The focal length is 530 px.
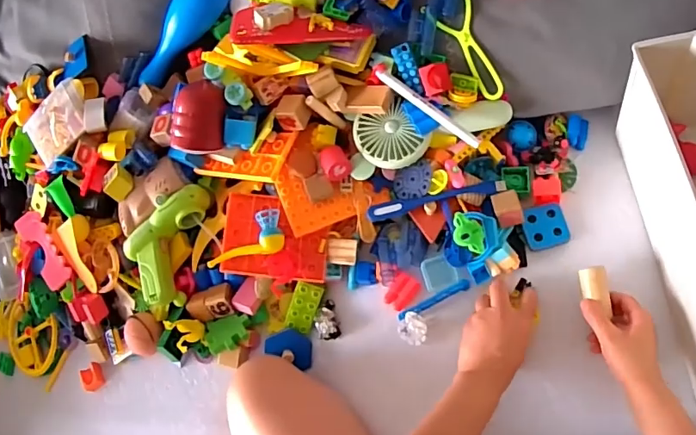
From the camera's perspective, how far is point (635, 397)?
43.1cm

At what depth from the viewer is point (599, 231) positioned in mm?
579

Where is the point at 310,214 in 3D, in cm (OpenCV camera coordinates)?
(-4.5, -0.4, 63.1)

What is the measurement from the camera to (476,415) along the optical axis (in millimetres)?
461

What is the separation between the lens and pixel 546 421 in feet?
1.777

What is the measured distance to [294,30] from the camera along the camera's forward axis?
552 mm

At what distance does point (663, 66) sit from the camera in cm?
49.1

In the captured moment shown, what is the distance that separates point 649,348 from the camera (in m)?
0.454

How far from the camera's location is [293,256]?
632 millimetres

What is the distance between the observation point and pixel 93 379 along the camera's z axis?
696mm

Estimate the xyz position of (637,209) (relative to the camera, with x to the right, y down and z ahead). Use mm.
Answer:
(347, -10, 573)

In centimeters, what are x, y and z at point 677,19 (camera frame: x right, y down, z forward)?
(37.5, -24.3, 50.8)
